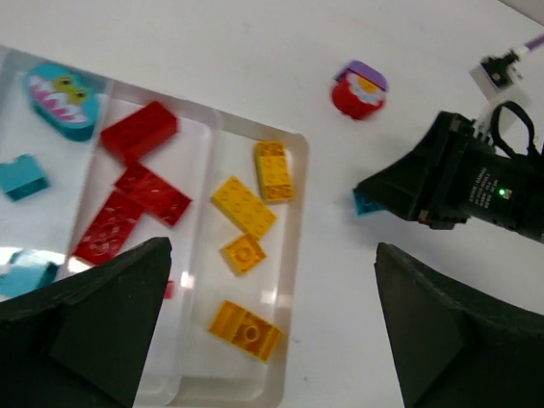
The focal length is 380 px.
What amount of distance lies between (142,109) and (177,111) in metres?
0.036

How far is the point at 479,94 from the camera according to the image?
597 mm

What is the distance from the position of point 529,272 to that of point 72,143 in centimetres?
62.7

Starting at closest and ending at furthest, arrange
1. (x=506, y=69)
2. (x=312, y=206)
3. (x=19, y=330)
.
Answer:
1. (x=19, y=330)
2. (x=506, y=69)
3. (x=312, y=206)

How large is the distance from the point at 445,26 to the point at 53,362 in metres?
0.695

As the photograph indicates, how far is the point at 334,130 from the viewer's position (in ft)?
1.526

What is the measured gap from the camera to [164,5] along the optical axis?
0.411 metres

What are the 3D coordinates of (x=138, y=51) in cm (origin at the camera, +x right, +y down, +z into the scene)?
(-13.6, -15.5, 38.9)

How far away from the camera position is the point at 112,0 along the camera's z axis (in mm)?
389

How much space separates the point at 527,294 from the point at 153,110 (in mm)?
569

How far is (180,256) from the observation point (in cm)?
35.6

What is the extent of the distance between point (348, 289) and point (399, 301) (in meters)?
0.321

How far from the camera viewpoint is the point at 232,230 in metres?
0.384

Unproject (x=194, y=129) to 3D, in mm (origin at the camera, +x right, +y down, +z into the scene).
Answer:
(-79, -76, 389)

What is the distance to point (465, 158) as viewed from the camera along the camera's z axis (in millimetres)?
311

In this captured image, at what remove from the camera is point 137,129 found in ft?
1.111

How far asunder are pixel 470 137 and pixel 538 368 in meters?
0.293

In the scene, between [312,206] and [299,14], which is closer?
[312,206]

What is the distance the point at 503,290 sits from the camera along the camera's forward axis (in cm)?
52.3

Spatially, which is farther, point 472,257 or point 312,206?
point 472,257

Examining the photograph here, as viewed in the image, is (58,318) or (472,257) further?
(472,257)

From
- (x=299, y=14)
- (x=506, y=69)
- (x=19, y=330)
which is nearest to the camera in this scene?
(x=19, y=330)

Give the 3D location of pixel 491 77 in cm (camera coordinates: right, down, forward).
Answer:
(18.6, -10.7, 31.1)
